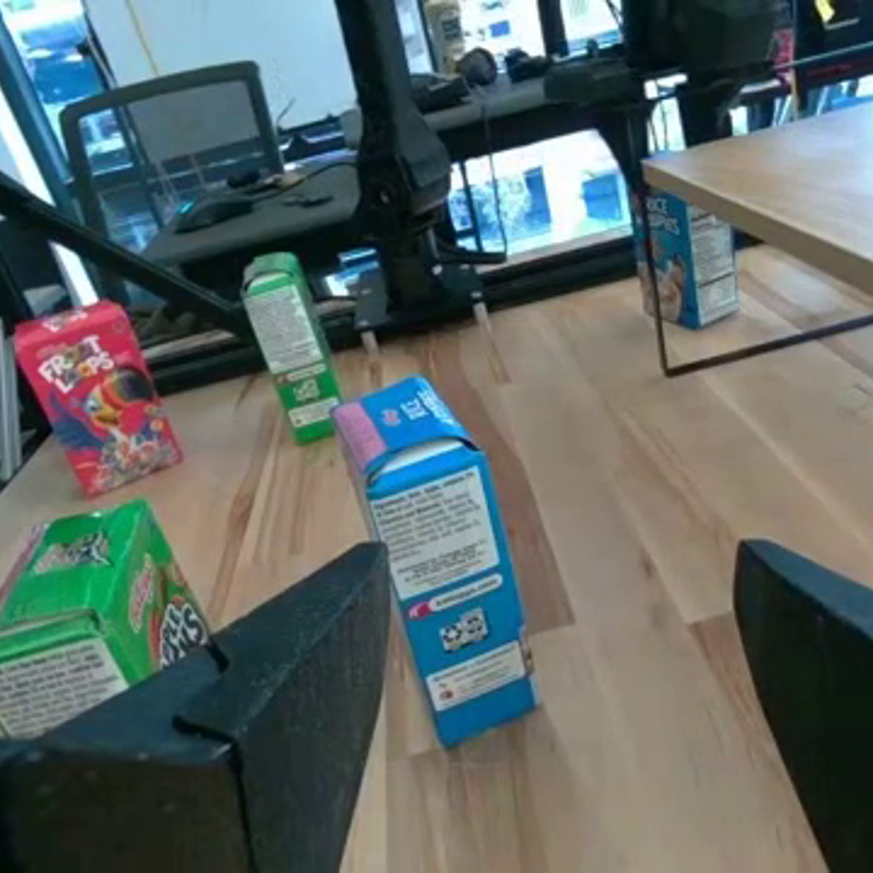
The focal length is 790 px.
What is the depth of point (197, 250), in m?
1.075
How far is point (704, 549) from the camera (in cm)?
37.8
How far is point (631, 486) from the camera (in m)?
0.441
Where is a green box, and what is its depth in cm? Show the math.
Location: (292, 338)
Endpoints: (264, 258), (323, 436)
Span in pixels = √((323 - 264)² + (436 - 258)²) = 188 px
Real span ≈ 13.4 cm
Distance = focal length × real span / span in pixels = 790 × 13.4 / 188 = 56.3 cm
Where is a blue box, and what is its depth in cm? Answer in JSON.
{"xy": [694, 289], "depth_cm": 58.5}
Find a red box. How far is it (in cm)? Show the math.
Location: (76, 347)
Endpoints: (62, 313), (131, 482)
Span in pixels = √((131 - 62)² + (482 - 313)²) = 183 px
Real span ≈ 13.1 cm
Distance = focal length × real span / span in pixels = 790 × 13.1 / 183 = 56.6 cm
